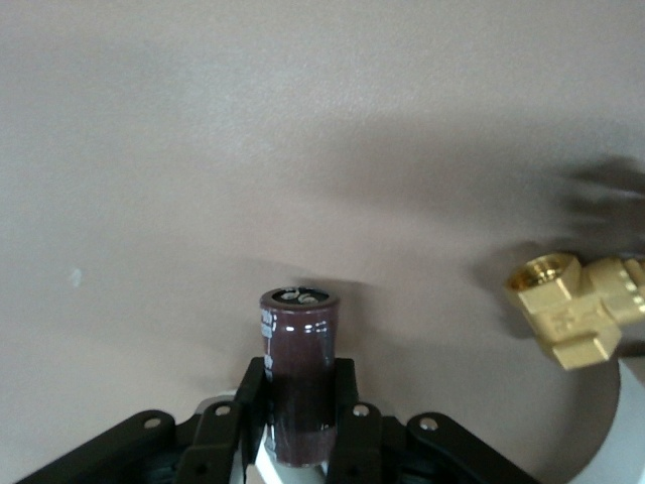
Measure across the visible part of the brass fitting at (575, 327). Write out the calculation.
Actual size ≈ 3.9 cm
Endpoints: (575, 255), (575, 368)
Size in the image = 368 − 255 = 113 px
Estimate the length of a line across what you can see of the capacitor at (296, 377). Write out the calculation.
Actual size ≈ 2.5 cm
Endpoints: (266, 377), (334, 377)
Size in the image = 334 − 266 = 68 px
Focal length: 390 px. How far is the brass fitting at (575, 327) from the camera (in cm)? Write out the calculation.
Distance = focal length × actual size / size in the image = 390 × 3.9 / 113 = 13.5 cm
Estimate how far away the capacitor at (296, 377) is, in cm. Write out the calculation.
Distance = focal length × actual size / size in the image = 390 × 2.5 / 68 = 14.3 cm
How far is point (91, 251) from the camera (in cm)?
19.1
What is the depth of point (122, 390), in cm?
20.9
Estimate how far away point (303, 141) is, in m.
0.16
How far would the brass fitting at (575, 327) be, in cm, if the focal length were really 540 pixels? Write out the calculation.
Distance = focal length × actual size / size in the image = 540 × 3.9 / 113 = 18.6 cm
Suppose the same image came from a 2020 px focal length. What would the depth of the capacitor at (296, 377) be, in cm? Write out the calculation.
Distance = focal length × actual size / size in the image = 2020 × 2.5 / 68 = 74.3 cm
